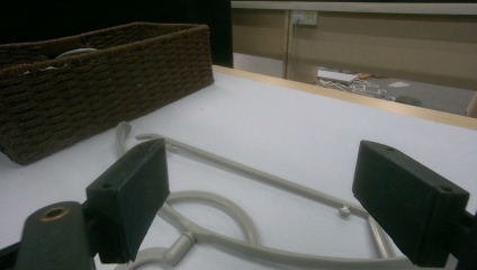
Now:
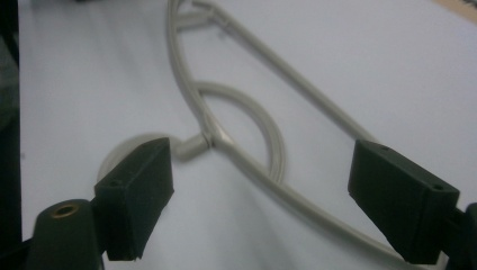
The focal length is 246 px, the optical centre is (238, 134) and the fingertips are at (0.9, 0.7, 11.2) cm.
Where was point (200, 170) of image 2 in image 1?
[192, 265]
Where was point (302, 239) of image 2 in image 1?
out of view
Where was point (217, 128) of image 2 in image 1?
[193, 224]
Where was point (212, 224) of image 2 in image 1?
out of view
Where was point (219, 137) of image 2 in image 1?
[198, 232]
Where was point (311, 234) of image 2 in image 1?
out of view
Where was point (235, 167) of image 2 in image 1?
[220, 251]
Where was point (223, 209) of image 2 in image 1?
out of view
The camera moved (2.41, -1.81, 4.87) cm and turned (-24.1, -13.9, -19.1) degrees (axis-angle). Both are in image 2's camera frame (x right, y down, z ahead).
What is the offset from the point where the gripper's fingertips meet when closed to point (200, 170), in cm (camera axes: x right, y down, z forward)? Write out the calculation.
Match in image 1: (192, 265)
Lens distortion: small
Corrected for the turn = (192, 265) rotated by (24.1, 13.9, 19.1) degrees = (235, 141)
Parallax in x = 235 - 200 = 35 px
Pixels from centre = 235 - 238 = -3 px
Depth = (focal length * move right - pixels from centre * move ahead) / parallax = (246 * 2.41 - (-3) * 4.87) / 35 = (592.86 - (-14.61)) / 35 = 607.47 / 35 = 17.4 cm
Right of the camera = (x - centre x) * depth / focal length = (200 - 238) * 17.4 / 246 = -2.7 cm
Down from the camera = (y - centre y) * depth / focal length = (170 - 134) * 17.4 / 246 = 2.5 cm
From the fingertips = (right, down, depth) - fingertips = (-2.7, 2.5, 17.4) - (0.9, 0.7, 11.2) = (-3.6, 1.8, 6.2) cm
Between the fingers? no
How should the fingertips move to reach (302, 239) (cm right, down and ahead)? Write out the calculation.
Match in image 1: out of view, so can't triangulate
Depth by eye ≈ 15.6 cm
Right of the camera = (x - centre x) * depth / focal length = (302 - 238) * 15.6 / 246 = 4.1 cm
Down from the camera = (y - centre y) * depth / focal length = (239 - 134) * 15.6 / 246 = 6.7 cm
From the fingertips = (right, down, depth) - fingertips = (4.1, 6.7, 15.6) - (0.9, 0.7, 11.2) = (3.2, 6.0, 4.4) cm
Between the fingers? no
